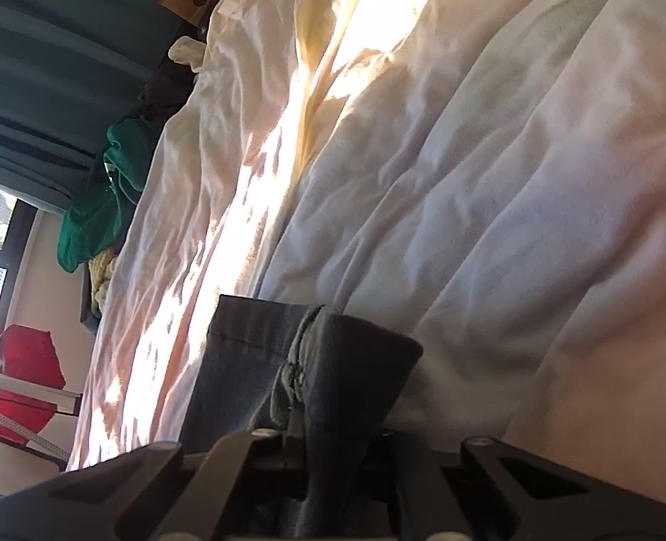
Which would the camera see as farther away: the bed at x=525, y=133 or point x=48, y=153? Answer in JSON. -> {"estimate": "point x=48, y=153"}
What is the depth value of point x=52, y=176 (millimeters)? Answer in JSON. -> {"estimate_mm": 1412}
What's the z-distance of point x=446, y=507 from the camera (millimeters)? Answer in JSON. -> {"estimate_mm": 65}
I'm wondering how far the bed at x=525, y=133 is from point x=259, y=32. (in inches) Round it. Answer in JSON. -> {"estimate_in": 17}
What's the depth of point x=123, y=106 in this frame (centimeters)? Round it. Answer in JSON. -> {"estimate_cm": 151}
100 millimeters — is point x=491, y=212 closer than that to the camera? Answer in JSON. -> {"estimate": false}
